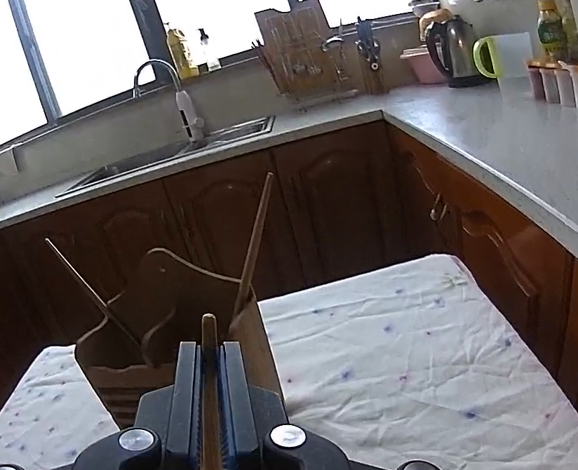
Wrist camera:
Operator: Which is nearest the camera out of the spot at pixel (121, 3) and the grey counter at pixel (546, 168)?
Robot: the grey counter at pixel (546, 168)
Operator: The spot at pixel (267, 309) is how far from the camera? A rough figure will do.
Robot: 57 cm
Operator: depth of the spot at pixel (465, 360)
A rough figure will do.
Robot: 38 cm
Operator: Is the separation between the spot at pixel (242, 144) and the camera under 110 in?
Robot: yes
